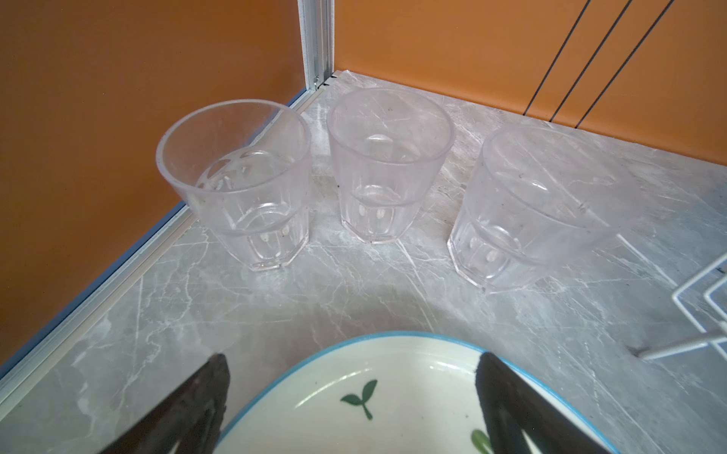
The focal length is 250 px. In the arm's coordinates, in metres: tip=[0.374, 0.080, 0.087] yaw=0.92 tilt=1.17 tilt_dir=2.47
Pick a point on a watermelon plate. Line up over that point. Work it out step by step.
Watermelon plate: at (393, 392)
Where the gripper would land: (347, 388)
Error right in the picture ≈ 0.023 m
Error up in the picture ≈ -0.002 m
Picture right, in the arm's axes = (cos(yaw), sin(yaw)) = (cos(0.92), sin(0.92)) = (0.606, 0.796)
Picture up, in the arm's axes = (-sin(yaw), cos(yaw)) = (-0.796, 0.606)
Move = error right × picture right + error up × picture up = 0.023 × (0.606, 0.796) + (-0.002) × (-0.796, 0.606) = (0.016, 0.017) m
New position = tip + move = (0.374, 0.080) + (0.016, 0.017) = (0.390, 0.097) m
Length of the move = √(0.016² + 0.017²) = 0.023 m
Lined up before the move (within 0.02 m)? 0.023 ≥ 0.02, so no
